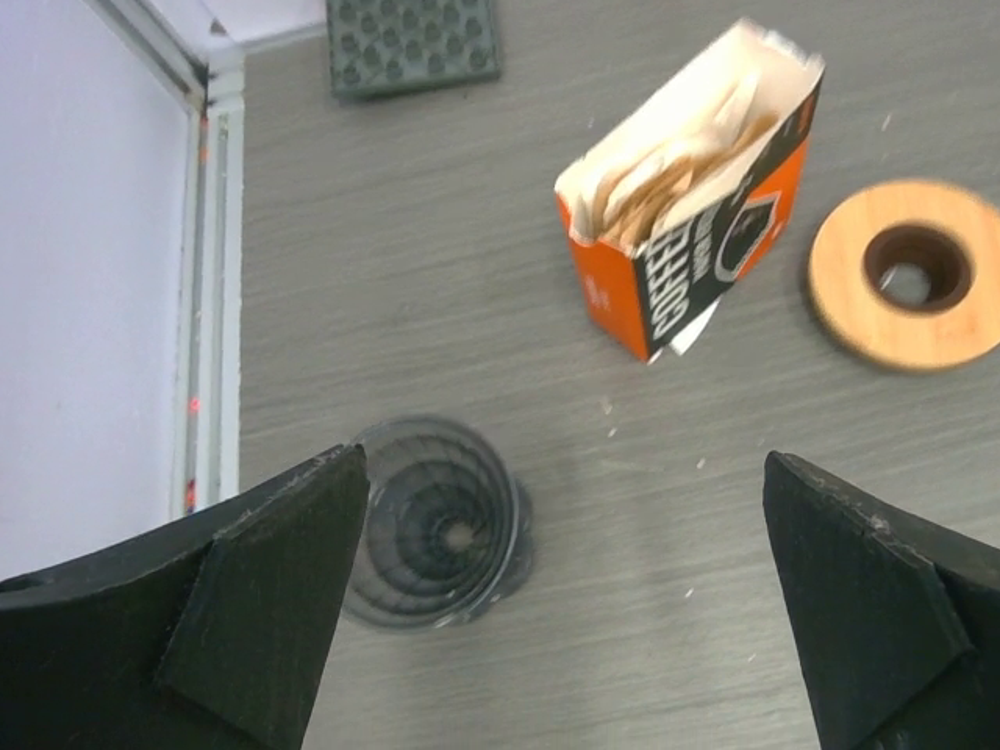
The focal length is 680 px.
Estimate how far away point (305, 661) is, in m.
0.117
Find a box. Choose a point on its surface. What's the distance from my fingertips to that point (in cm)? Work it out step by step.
Where the fingertips would meet: pixel (563, 460), depth: about 14.9 cm
Box: pixel (655, 277), depth: about 33.7 cm
Forward = object depth - fingertip depth = 33.7 - 14.9 = 18.8 cm
Right of the fingertips: about 4.3 cm
Down from the fingertips: about -6.9 cm
Total distance = sqrt(forward^2 + right^2 + down^2) = sqrt(18.8^2 + 4.3^2 + (-6.9)^2) = 20.5 cm
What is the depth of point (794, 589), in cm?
13.0
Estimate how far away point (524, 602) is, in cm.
38.5
